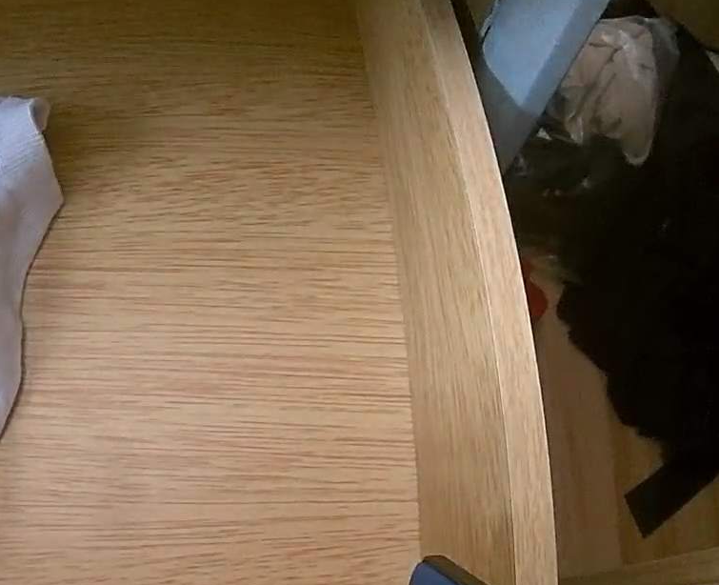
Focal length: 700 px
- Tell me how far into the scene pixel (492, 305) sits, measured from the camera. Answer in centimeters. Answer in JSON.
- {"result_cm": 18}
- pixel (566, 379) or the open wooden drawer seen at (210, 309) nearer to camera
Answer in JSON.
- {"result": "open wooden drawer seen at (210, 309)"}
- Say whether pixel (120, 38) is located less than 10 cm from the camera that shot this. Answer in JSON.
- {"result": false}
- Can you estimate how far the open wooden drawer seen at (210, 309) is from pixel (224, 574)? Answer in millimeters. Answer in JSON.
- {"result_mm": 85}
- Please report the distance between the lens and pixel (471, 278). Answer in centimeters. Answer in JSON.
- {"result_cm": 19}
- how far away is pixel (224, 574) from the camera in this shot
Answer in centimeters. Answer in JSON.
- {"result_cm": 20}
